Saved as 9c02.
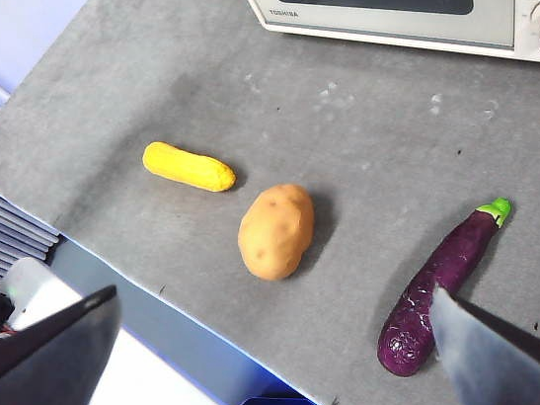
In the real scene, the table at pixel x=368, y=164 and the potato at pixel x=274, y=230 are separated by 12.6 cm, point to point.
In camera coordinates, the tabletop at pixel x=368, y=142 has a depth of 45.5 cm.
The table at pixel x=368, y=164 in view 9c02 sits 44.3 cm from the camera.
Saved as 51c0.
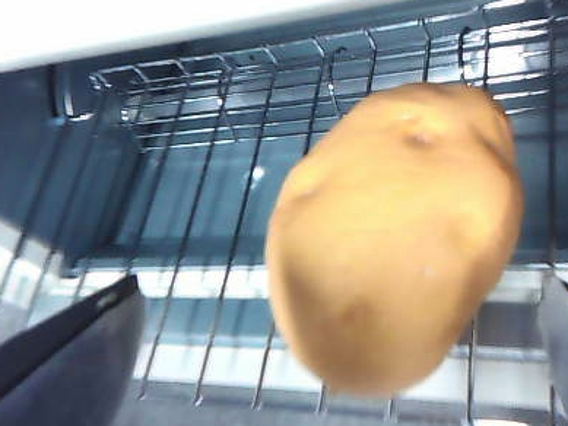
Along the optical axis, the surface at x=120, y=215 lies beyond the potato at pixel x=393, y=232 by 20.7 cm.
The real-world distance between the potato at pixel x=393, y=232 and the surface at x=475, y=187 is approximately 2.2 cm.
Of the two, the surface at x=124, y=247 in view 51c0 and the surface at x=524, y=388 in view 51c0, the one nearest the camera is the surface at x=524, y=388 in view 51c0.
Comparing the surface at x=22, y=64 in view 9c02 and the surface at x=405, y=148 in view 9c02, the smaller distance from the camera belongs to the surface at x=405, y=148 in view 9c02.
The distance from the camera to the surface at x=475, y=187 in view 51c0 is 15.1 cm.
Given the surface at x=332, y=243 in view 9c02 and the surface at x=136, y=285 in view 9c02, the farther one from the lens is the surface at x=136, y=285 in view 9c02.
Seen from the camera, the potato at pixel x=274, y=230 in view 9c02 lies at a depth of 38.7 cm.
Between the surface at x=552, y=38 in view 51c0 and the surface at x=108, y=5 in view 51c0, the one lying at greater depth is the surface at x=552, y=38 in view 51c0.
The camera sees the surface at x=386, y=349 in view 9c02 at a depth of 32.5 cm.
